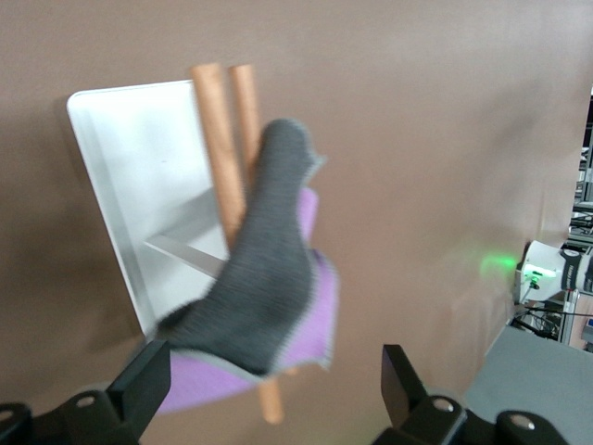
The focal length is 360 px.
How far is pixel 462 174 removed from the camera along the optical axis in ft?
2.36

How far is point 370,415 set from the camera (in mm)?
629

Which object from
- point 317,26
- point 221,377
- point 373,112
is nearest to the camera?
point 221,377

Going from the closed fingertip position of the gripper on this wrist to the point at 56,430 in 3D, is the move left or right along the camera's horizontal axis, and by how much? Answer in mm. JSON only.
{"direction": "left", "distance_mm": 57}

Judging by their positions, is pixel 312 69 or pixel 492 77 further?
pixel 492 77

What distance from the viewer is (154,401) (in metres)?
0.13

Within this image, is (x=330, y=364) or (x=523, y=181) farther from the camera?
(x=523, y=181)

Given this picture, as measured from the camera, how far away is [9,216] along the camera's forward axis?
0.23 meters

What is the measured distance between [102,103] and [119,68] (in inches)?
1.23

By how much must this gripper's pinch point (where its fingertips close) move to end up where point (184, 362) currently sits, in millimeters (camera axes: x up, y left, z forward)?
(-10, 50, 25)

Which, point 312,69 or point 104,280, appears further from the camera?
point 312,69

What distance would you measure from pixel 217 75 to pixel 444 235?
627 mm

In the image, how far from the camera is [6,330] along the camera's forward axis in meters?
0.24

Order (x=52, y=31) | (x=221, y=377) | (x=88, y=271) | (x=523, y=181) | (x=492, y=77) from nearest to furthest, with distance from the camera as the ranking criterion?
(x=221, y=377) → (x=52, y=31) → (x=88, y=271) → (x=492, y=77) → (x=523, y=181)

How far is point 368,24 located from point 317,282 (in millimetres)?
367

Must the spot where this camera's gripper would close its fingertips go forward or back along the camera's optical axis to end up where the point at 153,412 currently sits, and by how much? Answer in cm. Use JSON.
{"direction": "back", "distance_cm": 3.1}

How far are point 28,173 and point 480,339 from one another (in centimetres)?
109.1

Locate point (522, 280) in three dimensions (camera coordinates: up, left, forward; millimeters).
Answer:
(-177, -729, 1167)

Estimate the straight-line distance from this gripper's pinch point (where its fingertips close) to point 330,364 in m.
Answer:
0.38

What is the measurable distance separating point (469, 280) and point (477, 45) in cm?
50.8

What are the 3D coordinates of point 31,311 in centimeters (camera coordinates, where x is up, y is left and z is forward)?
(-6.0, 19.0, 25.2)

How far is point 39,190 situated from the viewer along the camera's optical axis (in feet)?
0.80

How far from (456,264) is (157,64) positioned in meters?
0.71

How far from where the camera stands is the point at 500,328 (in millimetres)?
1139

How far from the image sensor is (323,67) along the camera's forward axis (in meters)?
0.41

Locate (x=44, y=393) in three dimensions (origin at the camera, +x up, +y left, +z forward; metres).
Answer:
(-0.125, 0.191, 0.267)

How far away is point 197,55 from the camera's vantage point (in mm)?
303
